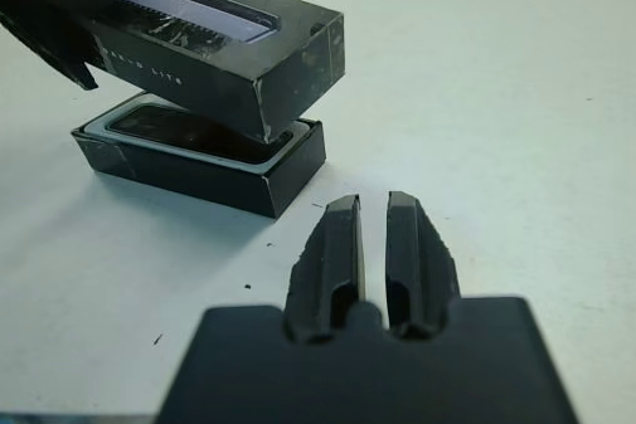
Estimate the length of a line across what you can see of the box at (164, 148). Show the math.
Real size ≈ 11.2 cm
Endpoints: (73, 134), (315, 173)
Size in pixels = √((315 − 73)² + (173 − 134)²) = 245 px
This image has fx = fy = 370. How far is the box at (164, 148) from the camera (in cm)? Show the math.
Distance from the camera = focal length × real size ÷ size in pixels = 370 × 11.2 ÷ 245 = 16.9 cm
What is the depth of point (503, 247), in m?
0.147
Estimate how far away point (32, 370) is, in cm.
11.1
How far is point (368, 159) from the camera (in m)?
0.192
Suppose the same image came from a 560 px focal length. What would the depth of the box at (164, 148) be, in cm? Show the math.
Distance from the camera = focal length × real size ÷ size in pixels = 560 × 11.2 ÷ 245 = 25.6 cm
